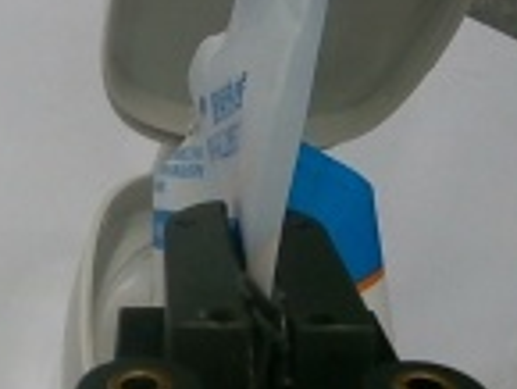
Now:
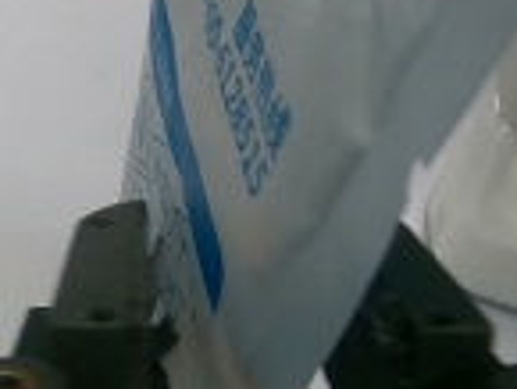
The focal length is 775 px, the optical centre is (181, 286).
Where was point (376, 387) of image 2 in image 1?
on the gripper
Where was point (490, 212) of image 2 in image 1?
out of view
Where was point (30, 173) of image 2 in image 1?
out of view
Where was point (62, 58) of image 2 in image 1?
out of view
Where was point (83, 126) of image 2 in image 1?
out of view
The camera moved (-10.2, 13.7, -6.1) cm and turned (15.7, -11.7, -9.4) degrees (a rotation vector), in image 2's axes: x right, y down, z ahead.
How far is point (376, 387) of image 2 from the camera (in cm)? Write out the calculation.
In image 1: it moves with the camera, so can't triangulate
Depth: about 8.8 cm
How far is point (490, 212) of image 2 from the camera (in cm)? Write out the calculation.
In image 1: out of view, so can't triangulate
Depth: about 26.8 cm
